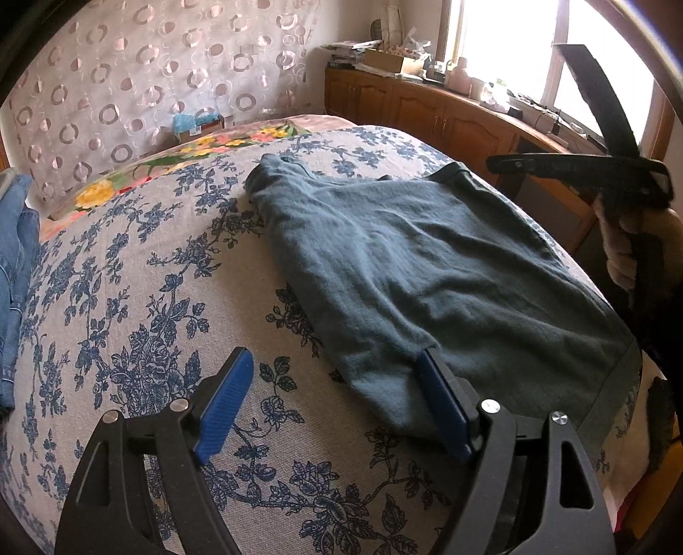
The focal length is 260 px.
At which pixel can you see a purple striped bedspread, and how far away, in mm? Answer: not in this picture
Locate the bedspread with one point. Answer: x=128, y=299
